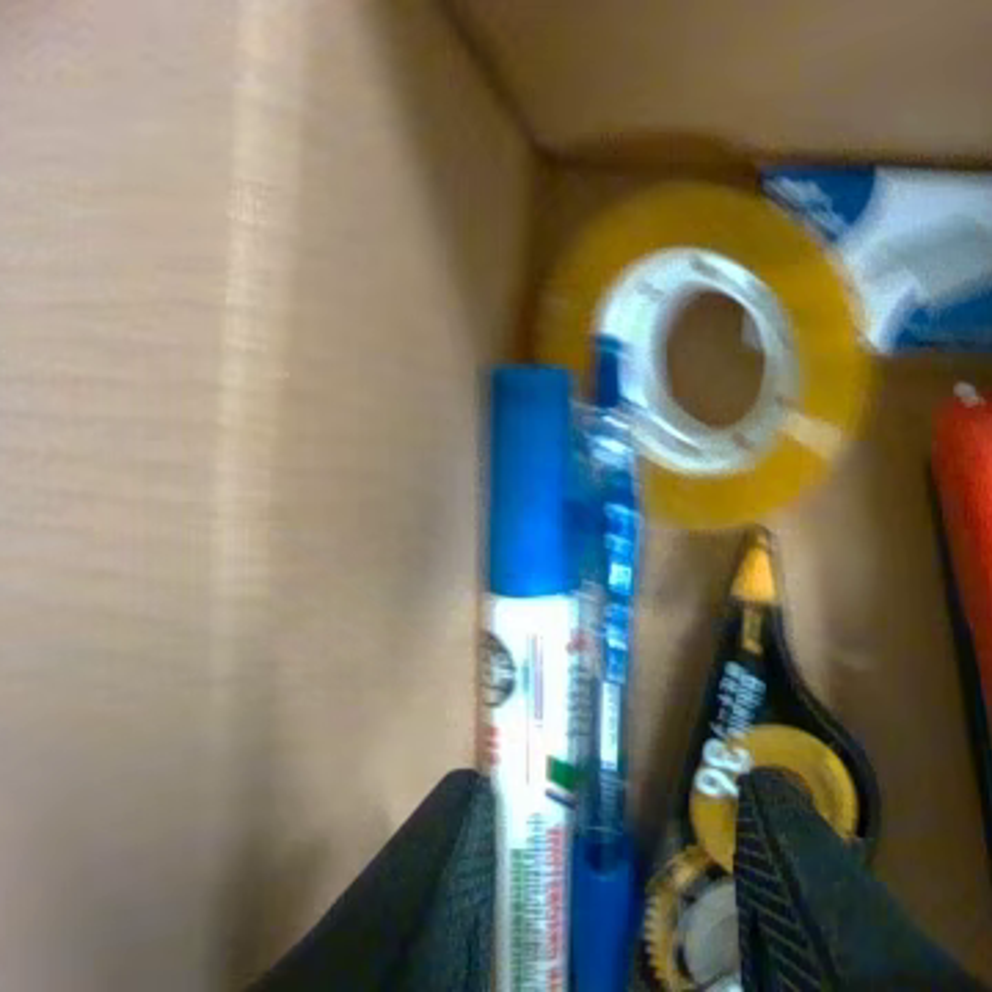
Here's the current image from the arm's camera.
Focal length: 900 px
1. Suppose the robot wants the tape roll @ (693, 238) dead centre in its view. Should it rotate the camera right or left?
right
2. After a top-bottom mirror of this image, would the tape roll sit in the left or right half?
right
